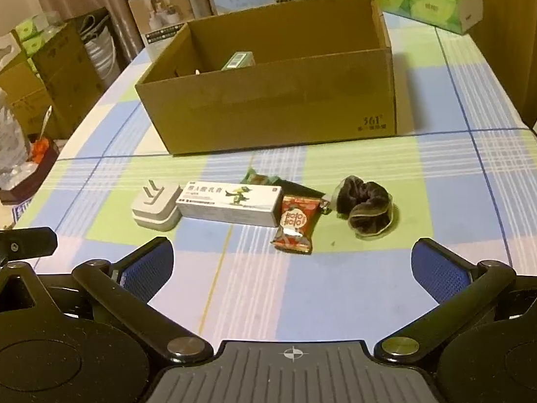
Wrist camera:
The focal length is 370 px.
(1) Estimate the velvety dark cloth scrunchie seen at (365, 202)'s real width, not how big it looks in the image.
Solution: about 6.7 cm
